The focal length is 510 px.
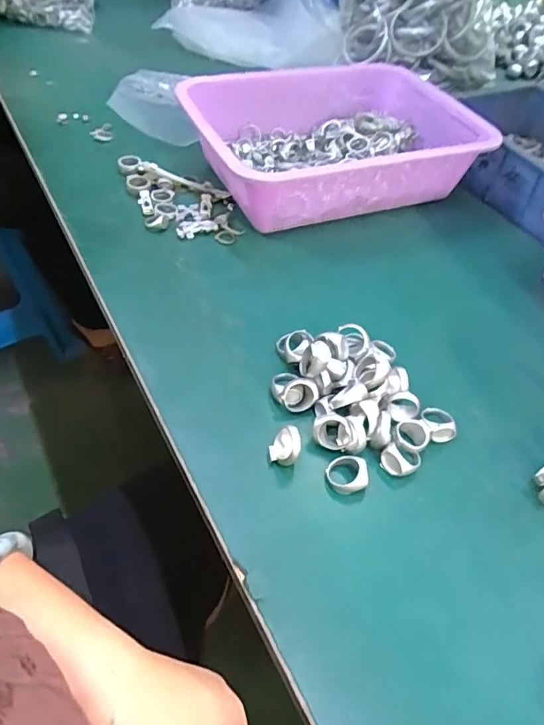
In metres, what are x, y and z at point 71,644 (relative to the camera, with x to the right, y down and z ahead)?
(-0.084, 0.118, 0.212)

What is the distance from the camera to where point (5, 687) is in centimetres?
13.9

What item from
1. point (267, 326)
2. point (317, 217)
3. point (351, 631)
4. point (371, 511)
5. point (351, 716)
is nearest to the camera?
point (351, 716)

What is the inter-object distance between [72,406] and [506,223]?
970mm

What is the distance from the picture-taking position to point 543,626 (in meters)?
0.290

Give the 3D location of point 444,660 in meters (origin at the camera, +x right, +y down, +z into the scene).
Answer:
(0.094, 0.162, 0.276)

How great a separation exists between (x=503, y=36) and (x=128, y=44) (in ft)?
2.108

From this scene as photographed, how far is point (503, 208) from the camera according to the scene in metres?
0.572

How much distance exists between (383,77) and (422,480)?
536mm

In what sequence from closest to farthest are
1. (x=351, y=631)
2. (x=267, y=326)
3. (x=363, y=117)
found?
(x=351, y=631) → (x=267, y=326) → (x=363, y=117)

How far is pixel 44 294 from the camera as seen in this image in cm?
115.3

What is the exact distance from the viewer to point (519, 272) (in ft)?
1.748

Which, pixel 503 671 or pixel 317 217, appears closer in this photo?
pixel 503 671

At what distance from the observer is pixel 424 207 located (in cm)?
58.5

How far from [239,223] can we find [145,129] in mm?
199

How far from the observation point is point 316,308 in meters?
0.459

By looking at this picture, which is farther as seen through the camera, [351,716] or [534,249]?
[534,249]

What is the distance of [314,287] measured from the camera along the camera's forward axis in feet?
1.563

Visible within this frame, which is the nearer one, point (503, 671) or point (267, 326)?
point (503, 671)

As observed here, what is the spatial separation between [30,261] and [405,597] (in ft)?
3.456

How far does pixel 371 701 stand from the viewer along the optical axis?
0.852 ft

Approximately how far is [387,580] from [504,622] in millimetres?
69

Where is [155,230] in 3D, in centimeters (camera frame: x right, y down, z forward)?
(-11.6, -13.1, 50.6)
